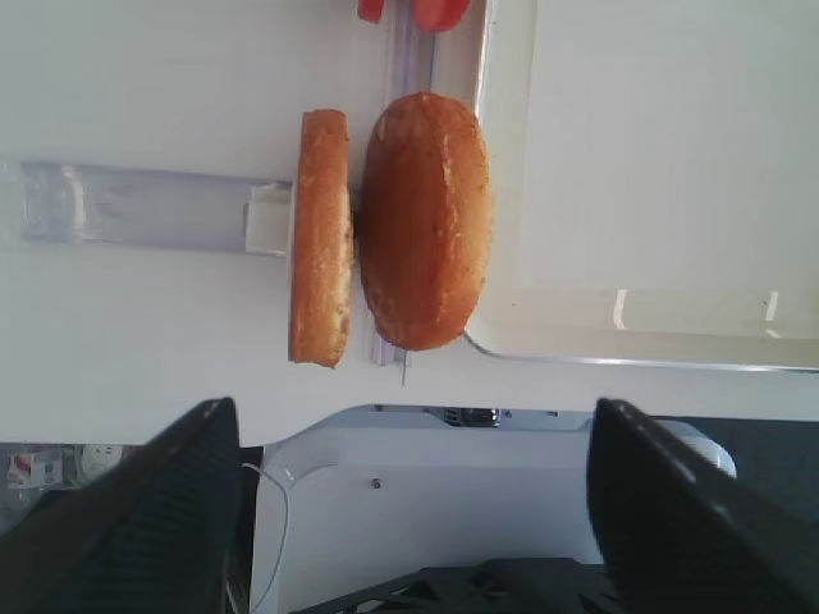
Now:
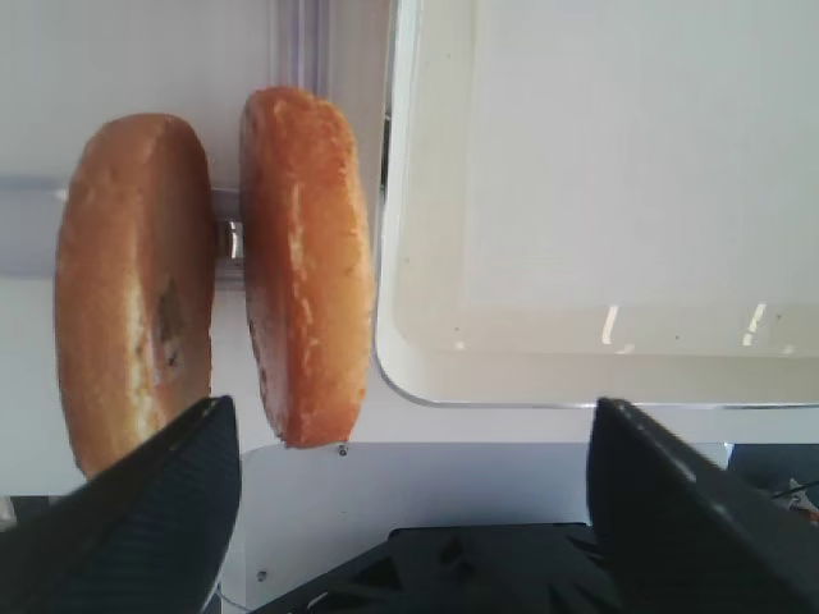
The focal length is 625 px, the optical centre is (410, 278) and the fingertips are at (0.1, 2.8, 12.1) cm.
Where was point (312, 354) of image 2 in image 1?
[456, 244]
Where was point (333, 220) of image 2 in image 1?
[469, 157]
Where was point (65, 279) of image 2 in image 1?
[305, 186]
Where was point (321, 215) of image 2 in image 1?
[462, 154]
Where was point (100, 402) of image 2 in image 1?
[321, 268]
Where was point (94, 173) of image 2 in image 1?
[316, 129]
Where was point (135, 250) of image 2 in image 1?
[346, 172]
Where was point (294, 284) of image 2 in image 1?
[447, 195]
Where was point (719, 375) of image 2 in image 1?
[717, 347]
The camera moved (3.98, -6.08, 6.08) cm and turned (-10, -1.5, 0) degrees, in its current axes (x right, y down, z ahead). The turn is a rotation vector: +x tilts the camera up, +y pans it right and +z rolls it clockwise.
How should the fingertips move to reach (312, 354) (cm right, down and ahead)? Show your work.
In image 1: (456, 244)
Lens distortion: small
With the camera's turn undone = (456, 244) rotated by (10, 1.5, 0) degrees = (474, 132)
Parallax in y = 132 - 354 = -222 px
Pixels from centre = 132 - 278 = -146 px
Depth = (focal length · move down - pixels from centre · move ahead) / parallax = (625 · (-6.08) - (-146) · 6.08) / (-222) = (-3800 - (-887.68)) / (-222) = -2912.32 / (-222) = 13.1 cm
Right of the camera = (x - centre x) · depth / focal length = (312 - 410) · 13.1 / 625 = -2.1 cm
Down from the camera = (y - centre y) · depth / focal length = (354 - 278) · 13.1 / 625 = 1.6 cm
Offset = (right, down, depth) - fingertips = (-2.1, 1.6, 13.1) - (0.1, 2.8, 12.1) = (-2.2, -1.2, 1.0) cm
Between the fingers? maybe
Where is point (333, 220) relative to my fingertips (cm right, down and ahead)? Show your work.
In image 1: (469, 157)
Lens distortion: small
With the camera's turn undone = (469, 157) rotated by (10, 1.5, 0) degrees = (489, 38)
Parallax in y = 38 - 220 = -182 px
Pixels from centre = 38 - 278 = -240 px
Depth = (focal length · move down - pixels from centre · move ahead) / parallax = (625 · (-6.08) - (-240) · 6.08) / (-182) = (-3800 - (-1459.2)) / (-182) = -2340.8 / (-182) = 12.9 cm
Right of the camera = (x - centre x) · depth / focal length = (333 - 410) · 12.9 / 625 = -1.6 cm
Down from the camera = (y - centre y) · depth / focal length = (220 - 278) · 12.9 / 625 = -1.2 cm
Offset = (right, down, depth) - fingertips = (-1.6, -1.2, 12.9) - (0.1, 2.8, 12.1) = (-1.7, -4.0, 0.8) cm
Between the fingers? no
